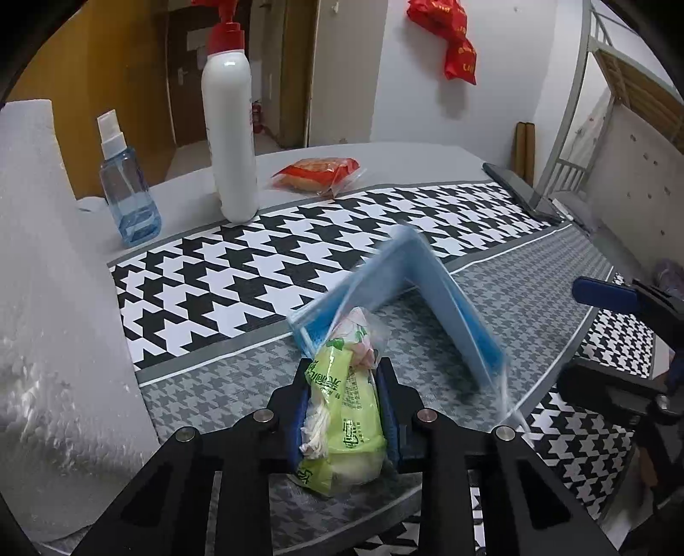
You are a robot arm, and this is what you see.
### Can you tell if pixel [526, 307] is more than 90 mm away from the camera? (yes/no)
yes

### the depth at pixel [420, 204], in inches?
About 9.9 in from the camera.

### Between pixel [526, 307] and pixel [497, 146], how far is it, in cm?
About 201.6 cm.

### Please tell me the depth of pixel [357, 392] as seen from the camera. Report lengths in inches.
I'd say 3.7 in.

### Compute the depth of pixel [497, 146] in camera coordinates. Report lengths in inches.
Roughly 58.6 in from the viewpoint.

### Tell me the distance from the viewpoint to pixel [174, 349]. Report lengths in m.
0.129 m, roughly.

